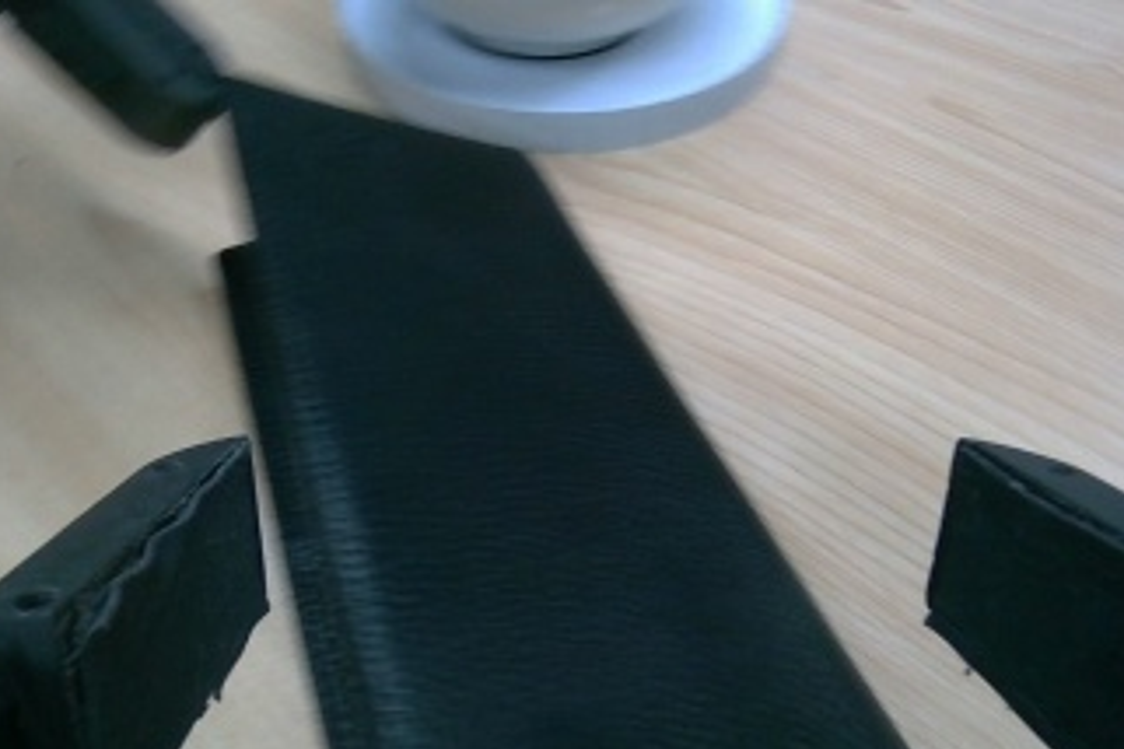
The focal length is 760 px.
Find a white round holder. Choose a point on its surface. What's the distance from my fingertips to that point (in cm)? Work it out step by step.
Where the fingertips would meet: at (587, 463), depth ~ 11.2 cm
White round holder: at (628, 96), depth ~ 24.4 cm
Forward = object depth - fingertip depth = 24.4 - 11.2 = 13.2 cm
Right of the fingertips ~ 2.4 cm
Down from the fingertips ~ -11.0 cm
Straight-line distance = sqrt(forward**2 + right**2 + down**2) = sqrt(13.2**2 + 2.4**2 + (-11.0)**2) = 17.3 cm
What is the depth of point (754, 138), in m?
0.253
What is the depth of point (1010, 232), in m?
0.226
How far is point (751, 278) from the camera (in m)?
0.216
